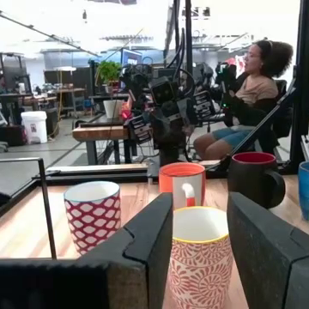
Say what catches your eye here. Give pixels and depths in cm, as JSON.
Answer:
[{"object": "seated person", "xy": [254, 86], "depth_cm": 200.2}]

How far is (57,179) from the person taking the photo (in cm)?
78.3

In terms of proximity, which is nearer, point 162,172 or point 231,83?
point 162,172

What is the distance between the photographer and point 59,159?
3860 millimetres

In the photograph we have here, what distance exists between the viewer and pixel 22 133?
489.7 centimetres

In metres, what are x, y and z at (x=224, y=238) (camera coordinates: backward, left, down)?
(-0.267, -0.069, 0.082)

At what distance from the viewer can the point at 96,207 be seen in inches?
15.63

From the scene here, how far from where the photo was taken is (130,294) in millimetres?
41

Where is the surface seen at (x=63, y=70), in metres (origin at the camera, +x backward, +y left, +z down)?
(-5.076, 1.590, -1.482)

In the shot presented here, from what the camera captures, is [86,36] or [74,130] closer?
[74,130]

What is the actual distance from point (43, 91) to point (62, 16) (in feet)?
4.33

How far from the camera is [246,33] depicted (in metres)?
4.21

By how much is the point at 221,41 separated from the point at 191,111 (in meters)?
4.19

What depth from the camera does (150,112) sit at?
0.58m

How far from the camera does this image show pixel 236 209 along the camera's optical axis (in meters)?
0.09

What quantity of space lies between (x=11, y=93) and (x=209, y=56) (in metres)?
3.47

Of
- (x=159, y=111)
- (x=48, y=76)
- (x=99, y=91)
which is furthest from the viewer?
(x=48, y=76)

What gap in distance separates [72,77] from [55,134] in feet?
3.53
